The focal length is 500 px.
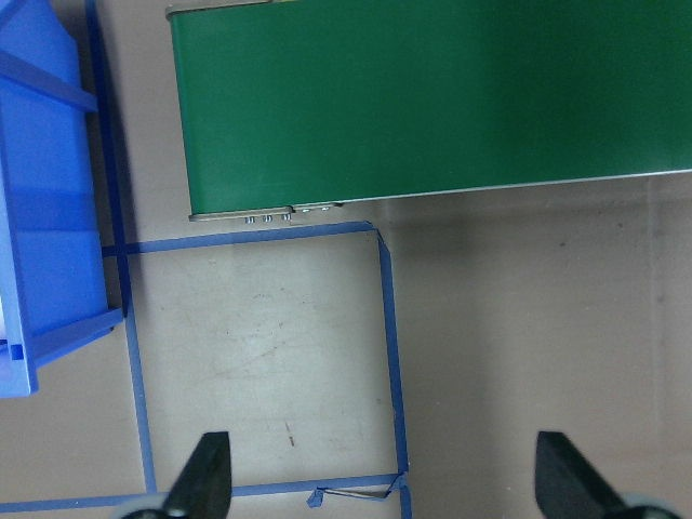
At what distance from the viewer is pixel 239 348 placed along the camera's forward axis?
1.516 feet

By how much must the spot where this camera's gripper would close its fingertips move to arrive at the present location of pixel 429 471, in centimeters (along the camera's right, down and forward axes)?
(6.2, 14.2, 30.8)

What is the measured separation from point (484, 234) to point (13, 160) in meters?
0.371

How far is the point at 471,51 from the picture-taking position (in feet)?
1.223

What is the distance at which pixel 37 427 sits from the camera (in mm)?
471

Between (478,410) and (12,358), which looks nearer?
(12,358)

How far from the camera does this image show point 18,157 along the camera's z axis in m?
0.348

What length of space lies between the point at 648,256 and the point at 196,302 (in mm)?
412

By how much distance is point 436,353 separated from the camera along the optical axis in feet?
1.506

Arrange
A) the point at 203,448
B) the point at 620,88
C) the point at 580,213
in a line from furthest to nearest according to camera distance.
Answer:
the point at 580,213 > the point at 620,88 > the point at 203,448

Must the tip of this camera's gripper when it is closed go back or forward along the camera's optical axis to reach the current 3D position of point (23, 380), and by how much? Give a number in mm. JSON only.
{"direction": "forward", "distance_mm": 164}

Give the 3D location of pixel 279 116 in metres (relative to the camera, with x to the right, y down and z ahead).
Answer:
(-0.054, -0.107, 0.377)

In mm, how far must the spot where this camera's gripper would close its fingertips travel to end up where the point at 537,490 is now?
46

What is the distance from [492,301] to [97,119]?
0.391 meters

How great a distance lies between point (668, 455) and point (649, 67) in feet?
1.140

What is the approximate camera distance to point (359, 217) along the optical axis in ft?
1.477

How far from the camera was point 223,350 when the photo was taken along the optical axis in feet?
1.517

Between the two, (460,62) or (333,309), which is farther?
(333,309)

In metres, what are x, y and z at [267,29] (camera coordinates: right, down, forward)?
(-0.062, -0.171, 0.372)

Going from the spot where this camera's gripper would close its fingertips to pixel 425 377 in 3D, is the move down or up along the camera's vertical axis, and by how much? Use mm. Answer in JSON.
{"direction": "down", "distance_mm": 52}

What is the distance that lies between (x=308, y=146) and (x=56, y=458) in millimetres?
383

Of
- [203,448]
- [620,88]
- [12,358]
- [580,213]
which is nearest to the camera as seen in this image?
[203,448]

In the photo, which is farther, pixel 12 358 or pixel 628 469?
pixel 628 469

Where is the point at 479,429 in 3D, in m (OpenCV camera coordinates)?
(0.120, 0.159, 0.464)

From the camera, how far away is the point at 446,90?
37.5cm

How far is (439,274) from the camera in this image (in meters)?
0.453

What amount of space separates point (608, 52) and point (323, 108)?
0.709 feet
